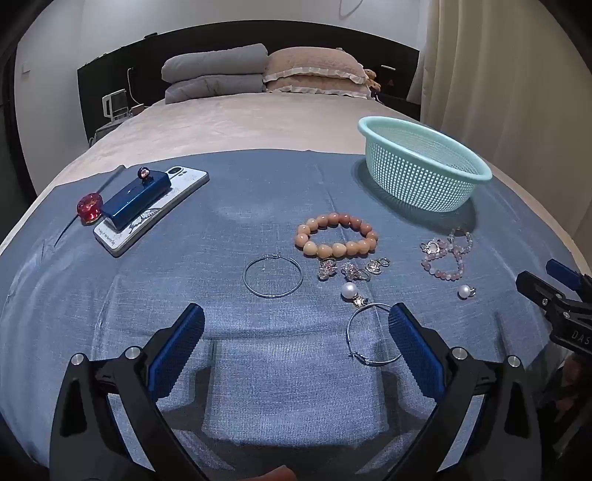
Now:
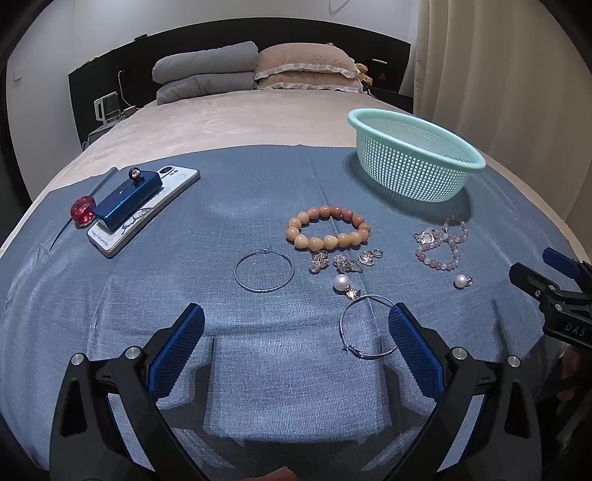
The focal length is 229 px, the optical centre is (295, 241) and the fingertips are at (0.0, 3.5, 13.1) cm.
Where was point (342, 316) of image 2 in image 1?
[349, 323]
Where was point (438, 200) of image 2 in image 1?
[445, 211]
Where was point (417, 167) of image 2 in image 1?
[425, 177]
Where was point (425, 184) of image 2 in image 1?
[432, 194]
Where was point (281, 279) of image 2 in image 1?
[289, 285]
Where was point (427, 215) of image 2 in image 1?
[433, 225]
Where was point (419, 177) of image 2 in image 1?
[427, 187]
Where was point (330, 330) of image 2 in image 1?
[337, 337]
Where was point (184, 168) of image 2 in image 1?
[193, 169]
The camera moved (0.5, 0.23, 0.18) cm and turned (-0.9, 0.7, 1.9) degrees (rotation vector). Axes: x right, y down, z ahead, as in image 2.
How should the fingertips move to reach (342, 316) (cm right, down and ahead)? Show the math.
Same point in image 1: (349, 323)
Lens distortion: small
Without the rotation = (349, 323) rotated by (0.9, -0.7, -1.9) degrees = (348, 317)
Shift in x = 348 − 342 = 6 px, too small to triangulate
Depth ≈ 14.3 cm
Right of the camera ≈ 3.1 cm
Down from the camera ≈ 4.9 cm
Offset = (right, down, depth) − fingertips = (3.1, 4.9, 14.3) − (0.0, 3.5, 13.1) = (3.1, 1.4, 1.2) cm
Is that point where the fingertips would close? maybe
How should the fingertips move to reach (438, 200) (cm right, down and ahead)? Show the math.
Same point in image 1: (445, 211)
Lens distortion: too large to triangulate
Depth ≈ 24.7 cm
Right of the camera ≈ 18.3 cm
Down from the camera ≈ -5.2 cm
Offset = (right, down, depth) − fingertips = (18.3, -5.2, 24.7) − (0.0, 3.5, 13.1) = (18.3, -8.7, 11.6) cm
Is that point where the fingertips would close? no
